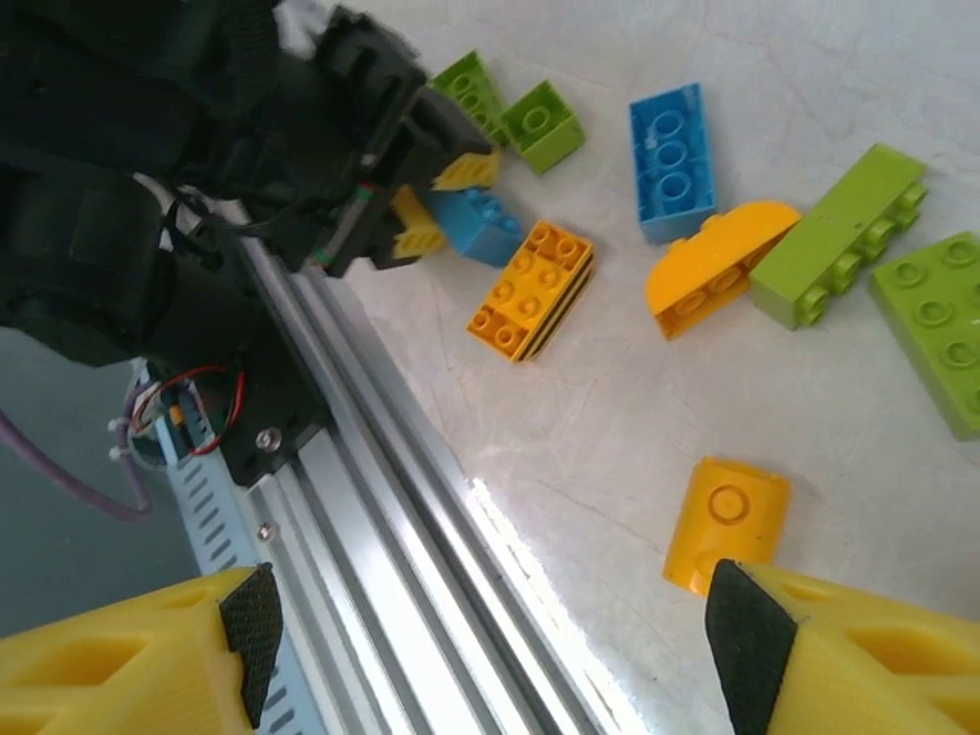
To swap the places of the green lego located at 842,236 and the green brick located at 542,129, which way in the image must the green lego located at 842,236 move, right or left?
A: left
B: right
Answer:
A: left
Which direction word would mislead someone about where the green brick located at 542,129 is relative to the green lego located at 842,236, right or left?
A: right
B: left
Answer:
A: right
